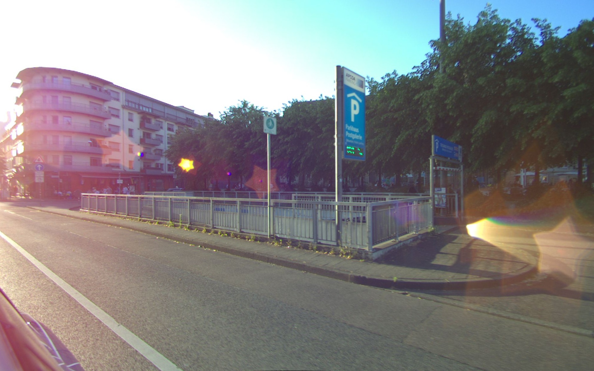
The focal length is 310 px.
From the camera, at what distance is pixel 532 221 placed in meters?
11.1

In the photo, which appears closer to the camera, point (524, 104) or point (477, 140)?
point (524, 104)

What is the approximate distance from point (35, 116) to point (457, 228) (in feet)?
187

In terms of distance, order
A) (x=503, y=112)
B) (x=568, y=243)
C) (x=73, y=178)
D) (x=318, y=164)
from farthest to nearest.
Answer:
1. (x=73, y=178)
2. (x=318, y=164)
3. (x=503, y=112)
4. (x=568, y=243)

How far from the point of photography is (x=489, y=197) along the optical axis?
42.1ft

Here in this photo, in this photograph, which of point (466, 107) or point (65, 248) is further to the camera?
point (466, 107)

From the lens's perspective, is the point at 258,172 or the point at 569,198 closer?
the point at 569,198

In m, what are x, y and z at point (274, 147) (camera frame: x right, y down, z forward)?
(-1.32, -2.68, 22.96)

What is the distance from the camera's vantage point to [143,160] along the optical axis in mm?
56992

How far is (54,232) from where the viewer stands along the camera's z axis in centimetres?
1090

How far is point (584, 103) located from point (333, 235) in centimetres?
871

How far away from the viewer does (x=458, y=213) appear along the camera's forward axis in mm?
12096

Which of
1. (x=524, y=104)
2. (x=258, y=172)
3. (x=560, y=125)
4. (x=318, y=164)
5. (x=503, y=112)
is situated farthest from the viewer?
(x=258, y=172)

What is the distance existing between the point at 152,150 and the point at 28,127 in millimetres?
19471

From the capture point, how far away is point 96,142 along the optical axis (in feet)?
162

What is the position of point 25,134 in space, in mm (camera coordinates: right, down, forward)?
(-38979, -7029, 45118)

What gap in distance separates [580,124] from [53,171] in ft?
179

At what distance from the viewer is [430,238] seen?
26.4ft

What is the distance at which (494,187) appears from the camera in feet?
44.1

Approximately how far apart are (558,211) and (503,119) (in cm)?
359

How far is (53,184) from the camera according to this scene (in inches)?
1775

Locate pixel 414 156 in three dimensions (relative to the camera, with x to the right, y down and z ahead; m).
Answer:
(5.90, -1.30, 14.98)

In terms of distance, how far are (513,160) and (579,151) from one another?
2.28 meters
